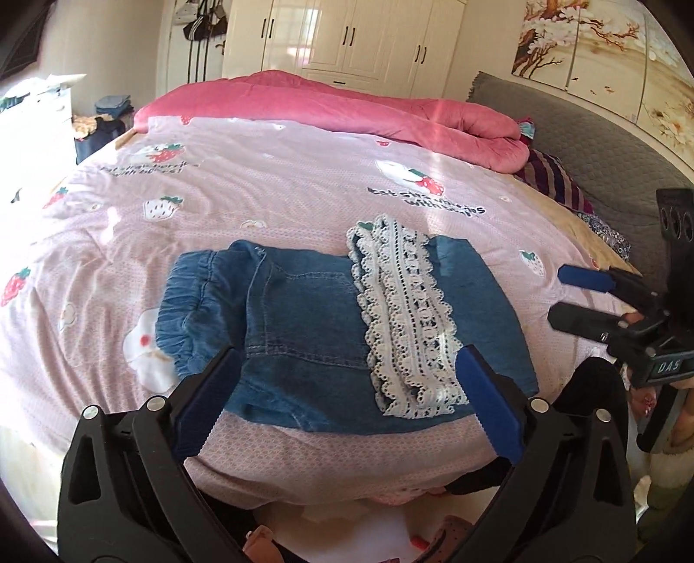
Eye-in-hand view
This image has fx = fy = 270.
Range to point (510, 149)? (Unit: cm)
Around 96.0 cm.
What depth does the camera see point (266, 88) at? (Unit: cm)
That's 69.8 cm.
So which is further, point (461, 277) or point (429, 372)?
Point (461, 277) is farther.
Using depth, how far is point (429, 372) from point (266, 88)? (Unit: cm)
I get 92.5 cm.
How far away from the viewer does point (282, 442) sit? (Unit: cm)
Looks like 16.3 cm.
